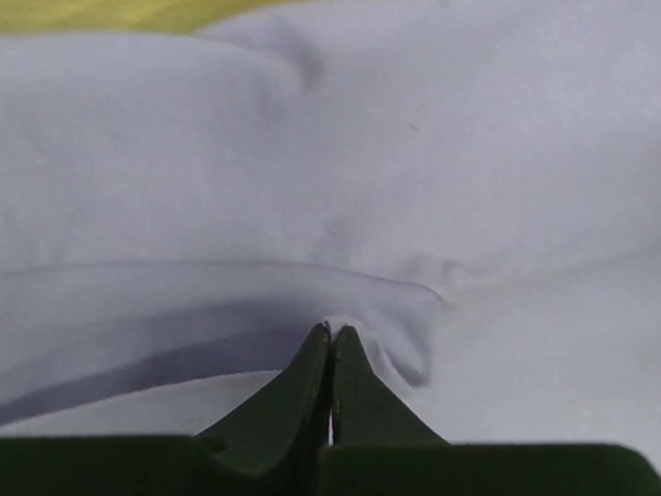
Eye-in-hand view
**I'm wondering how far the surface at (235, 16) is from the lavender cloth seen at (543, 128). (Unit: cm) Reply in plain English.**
~10.8 centimetres

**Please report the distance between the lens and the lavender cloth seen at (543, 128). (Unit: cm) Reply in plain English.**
The camera is 19.4 centimetres from the lavender cloth seen at (543, 128).

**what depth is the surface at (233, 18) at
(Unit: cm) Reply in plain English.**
That's 16.8 centimetres.

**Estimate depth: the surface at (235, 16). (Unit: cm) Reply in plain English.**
Around 16.8 centimetres.

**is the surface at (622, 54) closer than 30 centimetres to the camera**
yes

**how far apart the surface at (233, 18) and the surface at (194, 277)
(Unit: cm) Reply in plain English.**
They're about 7.8 centimetres apart.

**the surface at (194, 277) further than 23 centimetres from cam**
no

